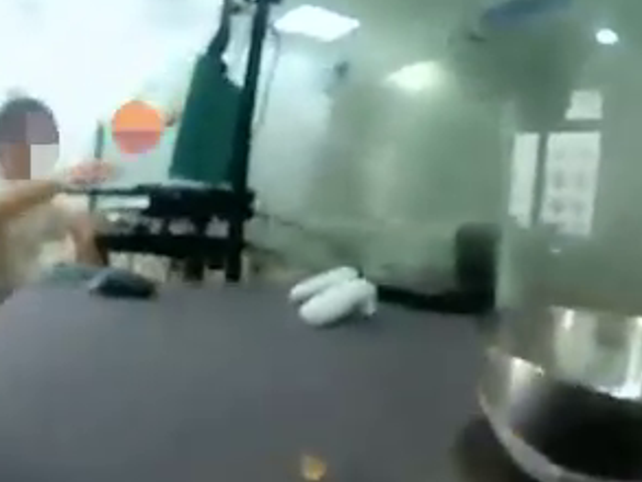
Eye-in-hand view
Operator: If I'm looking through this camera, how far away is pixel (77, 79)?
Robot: 142.5 in
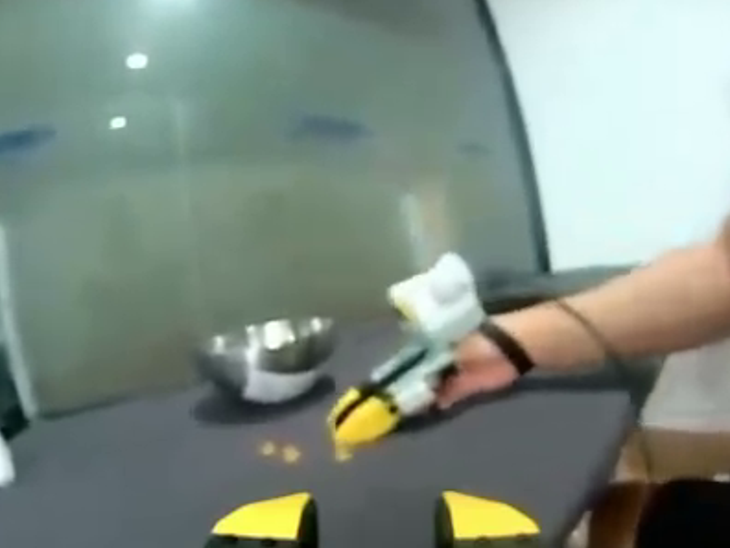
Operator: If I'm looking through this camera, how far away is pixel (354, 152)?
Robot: 40.8 in
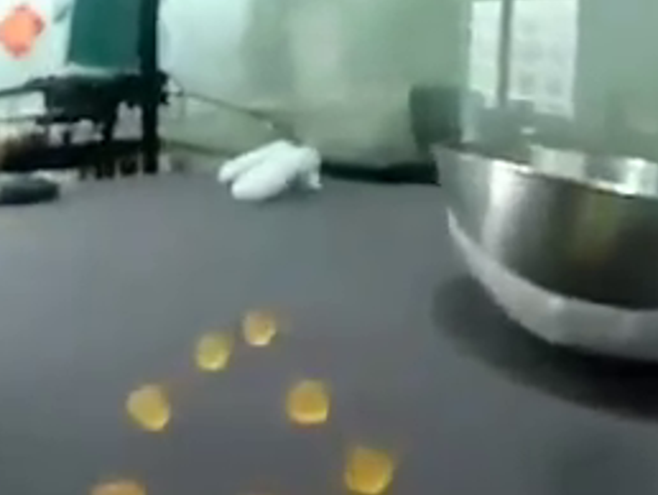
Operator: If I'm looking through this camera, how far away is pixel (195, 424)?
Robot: 7.1 in
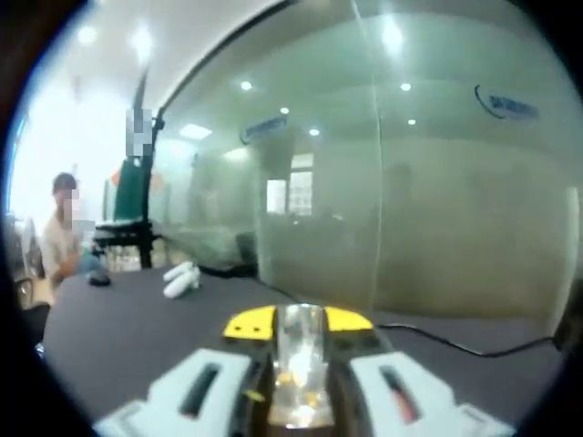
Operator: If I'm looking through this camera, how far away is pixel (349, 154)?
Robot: 18.3 in
